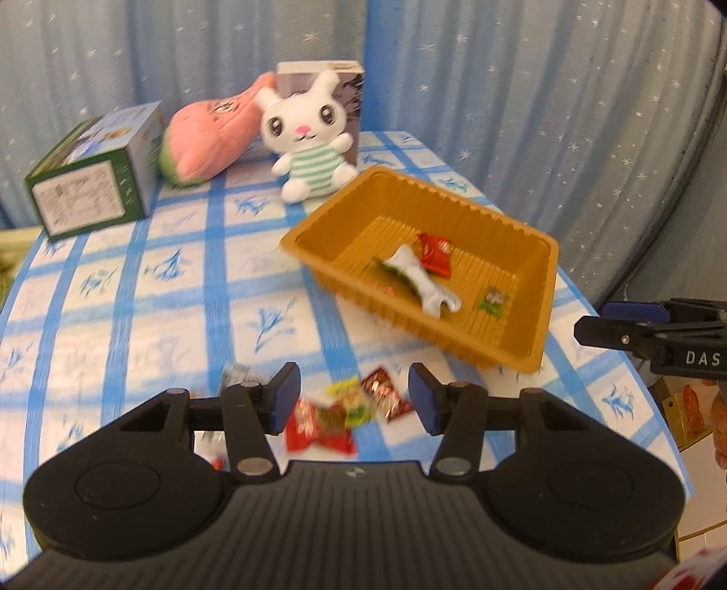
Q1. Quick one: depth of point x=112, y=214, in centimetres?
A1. 41.1 cm.

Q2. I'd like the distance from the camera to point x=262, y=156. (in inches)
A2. 23.7 in.

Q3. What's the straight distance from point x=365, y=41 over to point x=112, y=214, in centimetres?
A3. 59.1 cm.

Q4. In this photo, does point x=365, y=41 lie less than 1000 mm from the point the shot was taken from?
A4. Yep.

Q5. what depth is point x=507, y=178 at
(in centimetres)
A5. 80.2 cm.

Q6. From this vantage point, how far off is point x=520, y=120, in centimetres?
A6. 67.3 cm.

